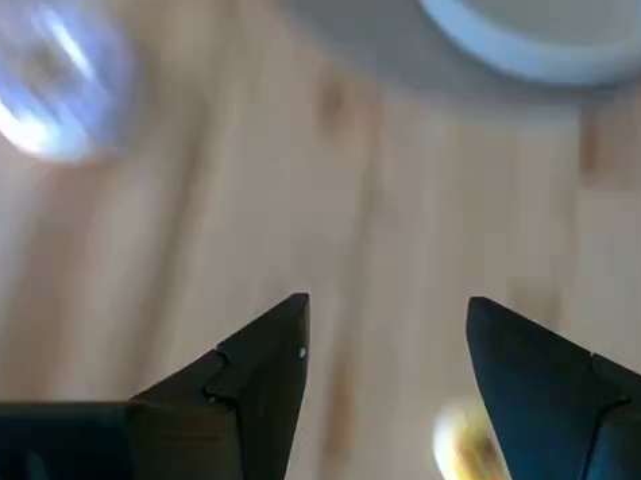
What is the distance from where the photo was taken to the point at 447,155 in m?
0.263

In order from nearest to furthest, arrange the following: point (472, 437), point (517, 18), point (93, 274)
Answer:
point (472, 437) < point (93, 274) < point (517, 18)

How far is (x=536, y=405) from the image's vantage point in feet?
0.238

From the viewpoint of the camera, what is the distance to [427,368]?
0.233 m

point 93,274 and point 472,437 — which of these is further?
point 93,274

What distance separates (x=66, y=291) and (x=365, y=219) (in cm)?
16.5

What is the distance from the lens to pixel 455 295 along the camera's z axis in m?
0.243

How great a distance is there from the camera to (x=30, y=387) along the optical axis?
231 millimetres

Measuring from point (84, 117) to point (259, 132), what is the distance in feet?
0.300

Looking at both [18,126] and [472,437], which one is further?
[18,126]

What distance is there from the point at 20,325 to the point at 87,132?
0.350ft

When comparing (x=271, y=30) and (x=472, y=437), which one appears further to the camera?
(x=271, y=30)

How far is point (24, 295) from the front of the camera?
0.242 meters

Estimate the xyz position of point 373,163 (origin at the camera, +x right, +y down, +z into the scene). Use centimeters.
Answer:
(3.2, -4.6, 26.1)

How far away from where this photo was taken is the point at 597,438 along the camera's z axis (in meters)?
0.058

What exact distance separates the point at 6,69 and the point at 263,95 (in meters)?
0.131

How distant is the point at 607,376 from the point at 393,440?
181 millimetres

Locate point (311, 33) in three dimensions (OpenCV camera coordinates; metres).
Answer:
(-0.005, -0.132, 0.281)

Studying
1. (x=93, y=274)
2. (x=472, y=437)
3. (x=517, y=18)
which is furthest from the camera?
(x=517, y=18)

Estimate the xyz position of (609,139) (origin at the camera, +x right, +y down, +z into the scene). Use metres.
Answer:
(0.188, -0.065, 0.267)

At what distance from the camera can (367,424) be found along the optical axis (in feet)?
0.743

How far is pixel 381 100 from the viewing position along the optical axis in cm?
27.1

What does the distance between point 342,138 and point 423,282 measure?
0.324 ft
